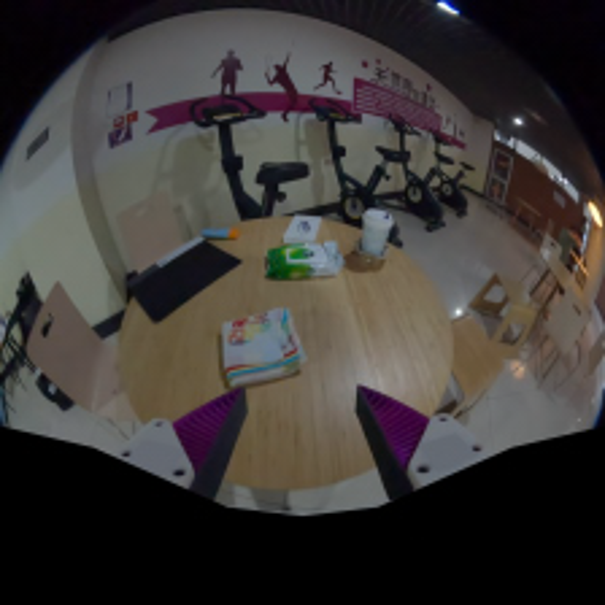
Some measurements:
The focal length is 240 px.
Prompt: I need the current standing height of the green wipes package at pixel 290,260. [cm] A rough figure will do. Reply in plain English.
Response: The green wipes package at pixel 290,260 rises 4 centimetres from the tabletop.

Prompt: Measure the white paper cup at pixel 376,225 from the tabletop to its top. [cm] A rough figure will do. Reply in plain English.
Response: As it sits, the white paper cup at pixel 376,225 is 15 centimetres tall.

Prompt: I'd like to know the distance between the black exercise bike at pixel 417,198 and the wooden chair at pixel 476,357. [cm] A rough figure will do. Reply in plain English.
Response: The segment joining the black exercise bike at pixel 417,198 and the wooden chair at pixel 476,357 has a length of 271 centimetres.

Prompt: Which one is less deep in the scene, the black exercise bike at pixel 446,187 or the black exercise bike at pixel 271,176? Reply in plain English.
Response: For the black exercise bike at pixel 446,187 versus the black exercise bike at pixel 271,176, closer to the camera is the black exercise bike at pixel 271,176.

